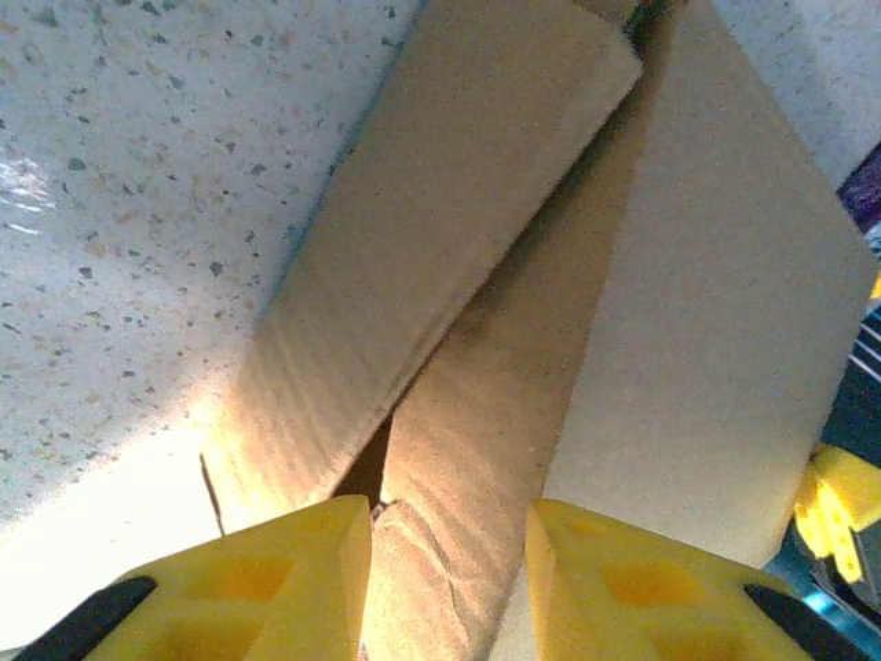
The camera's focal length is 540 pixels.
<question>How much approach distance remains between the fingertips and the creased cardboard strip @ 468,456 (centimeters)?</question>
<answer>2.1 centimeters</answer>
